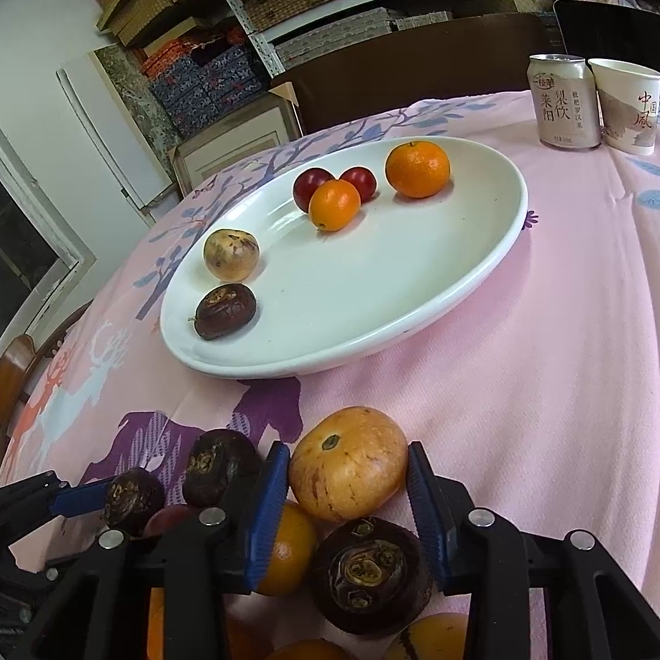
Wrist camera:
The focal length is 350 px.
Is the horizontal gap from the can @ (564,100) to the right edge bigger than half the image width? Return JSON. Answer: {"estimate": "no"}
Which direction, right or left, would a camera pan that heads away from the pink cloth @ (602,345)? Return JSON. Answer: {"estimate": "left"}
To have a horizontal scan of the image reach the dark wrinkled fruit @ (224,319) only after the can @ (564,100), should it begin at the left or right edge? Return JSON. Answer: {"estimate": "right"}
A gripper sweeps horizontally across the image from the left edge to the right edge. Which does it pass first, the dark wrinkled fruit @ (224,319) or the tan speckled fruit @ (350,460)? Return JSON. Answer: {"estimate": "the dark wrinkled fruit"}
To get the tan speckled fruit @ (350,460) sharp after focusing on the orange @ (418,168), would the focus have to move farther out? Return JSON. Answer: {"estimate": "no"}
